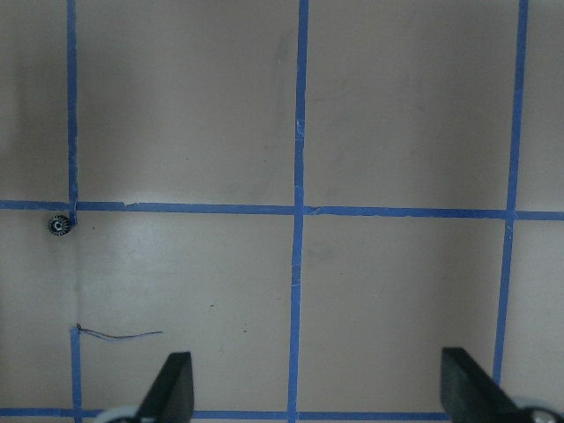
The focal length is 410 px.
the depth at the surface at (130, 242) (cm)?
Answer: The camera is 45.3 cm from the surface at (130, 242).
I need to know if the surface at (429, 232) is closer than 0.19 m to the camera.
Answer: no
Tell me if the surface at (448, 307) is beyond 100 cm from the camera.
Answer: no
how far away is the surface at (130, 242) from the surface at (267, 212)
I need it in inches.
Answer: It's about 6.1 in.
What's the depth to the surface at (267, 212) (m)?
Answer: It's roughly 0.453 m from the lens.
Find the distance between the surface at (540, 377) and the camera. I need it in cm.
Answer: 48.1 cm.
